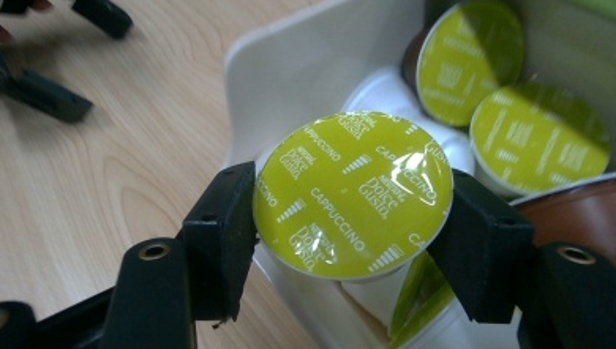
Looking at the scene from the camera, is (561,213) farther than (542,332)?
Yes

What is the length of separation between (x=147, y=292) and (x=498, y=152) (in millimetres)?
142

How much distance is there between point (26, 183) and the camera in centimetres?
20.5

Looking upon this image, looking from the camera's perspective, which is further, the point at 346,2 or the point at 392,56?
the point at 392,56

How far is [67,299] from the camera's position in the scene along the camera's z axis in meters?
0.169

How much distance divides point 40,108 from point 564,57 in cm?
28.9

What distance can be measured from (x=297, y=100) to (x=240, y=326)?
0.363 ft

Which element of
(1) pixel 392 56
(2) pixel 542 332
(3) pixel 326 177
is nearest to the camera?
(2) pixel 542 332

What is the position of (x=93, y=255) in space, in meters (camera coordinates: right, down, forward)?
(-0.115, 0.043, 0.182)

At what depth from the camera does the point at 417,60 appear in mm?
149

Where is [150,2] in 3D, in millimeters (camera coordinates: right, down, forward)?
(-152, -166, 329)

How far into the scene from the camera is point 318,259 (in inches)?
3.04

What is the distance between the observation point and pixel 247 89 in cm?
12.1

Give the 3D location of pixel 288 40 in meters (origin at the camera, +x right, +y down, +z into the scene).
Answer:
(-0.007, -0.047, 0.119)

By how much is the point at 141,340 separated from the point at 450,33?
15.3cm

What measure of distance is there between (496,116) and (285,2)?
0.265 m

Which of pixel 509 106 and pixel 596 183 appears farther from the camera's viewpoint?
pixel 509 106

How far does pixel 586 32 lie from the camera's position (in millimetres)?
136

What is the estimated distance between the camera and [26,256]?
179 millimetres

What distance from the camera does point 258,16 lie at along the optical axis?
326mm

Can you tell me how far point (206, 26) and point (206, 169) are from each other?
16.4 centimetres

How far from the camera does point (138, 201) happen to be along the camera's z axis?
0.203 m

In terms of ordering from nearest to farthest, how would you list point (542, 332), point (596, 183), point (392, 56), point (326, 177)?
point (542, 332)
point (326, 177)
point (596, 183)
point (392, 56)
